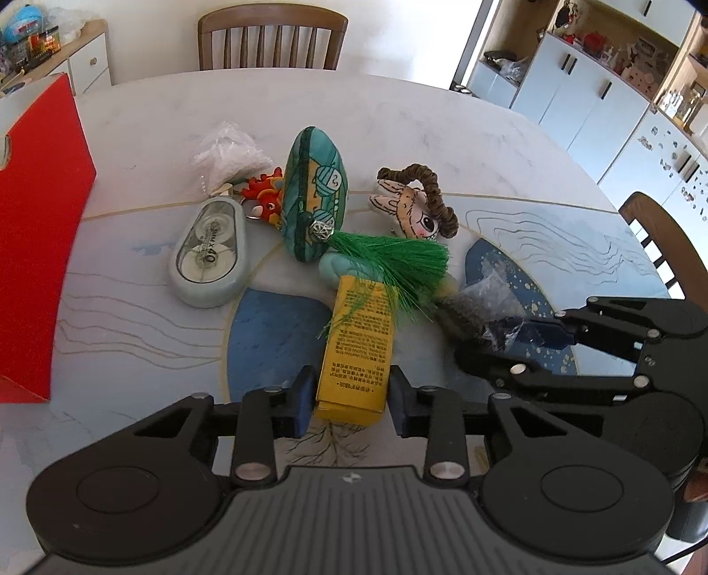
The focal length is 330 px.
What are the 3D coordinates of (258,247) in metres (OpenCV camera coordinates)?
(-0.061, -0.031, 0.211)

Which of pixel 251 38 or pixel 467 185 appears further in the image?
pixel 251 38

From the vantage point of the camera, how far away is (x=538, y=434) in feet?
0.25

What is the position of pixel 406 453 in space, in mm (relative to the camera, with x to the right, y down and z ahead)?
(29, 82, 157)

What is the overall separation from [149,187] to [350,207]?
0.17 metres

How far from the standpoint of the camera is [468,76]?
2.39 meters

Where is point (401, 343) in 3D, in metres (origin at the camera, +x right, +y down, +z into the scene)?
(0.029, 0.029, 0.192)

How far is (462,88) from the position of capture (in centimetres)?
233.7

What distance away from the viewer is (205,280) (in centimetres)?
17.4

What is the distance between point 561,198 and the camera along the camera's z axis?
346 millimetres

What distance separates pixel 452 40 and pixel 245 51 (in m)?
0.76

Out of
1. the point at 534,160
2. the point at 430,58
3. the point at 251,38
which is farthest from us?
the point at 430,58

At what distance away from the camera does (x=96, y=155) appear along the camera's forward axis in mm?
236

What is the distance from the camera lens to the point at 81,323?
0.506 feet

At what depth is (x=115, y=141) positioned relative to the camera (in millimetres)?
251

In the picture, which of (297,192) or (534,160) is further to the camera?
(534,160)

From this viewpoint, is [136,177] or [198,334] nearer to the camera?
[198,334]

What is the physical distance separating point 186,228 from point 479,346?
189mm

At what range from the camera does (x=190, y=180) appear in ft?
0.77

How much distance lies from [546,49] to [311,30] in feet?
6.37

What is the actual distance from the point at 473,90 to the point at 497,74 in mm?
351

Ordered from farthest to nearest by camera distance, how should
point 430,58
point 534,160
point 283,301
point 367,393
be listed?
1. point 430,58
2. point 534,160
3. point 283,301
4. point 367,393

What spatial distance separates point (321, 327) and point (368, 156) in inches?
7.33
